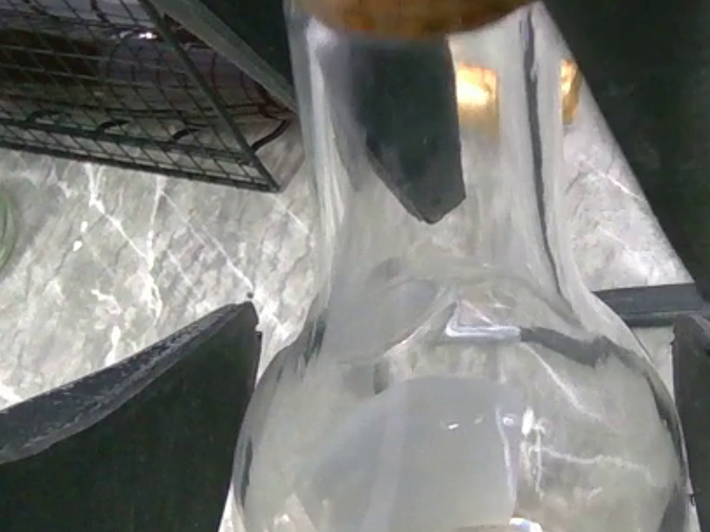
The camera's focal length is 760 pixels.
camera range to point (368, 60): 72 millimetres
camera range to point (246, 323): 141 millimetres
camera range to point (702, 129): 57 millimetres
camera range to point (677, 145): 60 millimetres
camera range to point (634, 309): 281 millimetres
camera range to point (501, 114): 74 millimetres
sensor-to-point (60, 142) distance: 409 millimetres
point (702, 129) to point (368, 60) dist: 32 millimetres
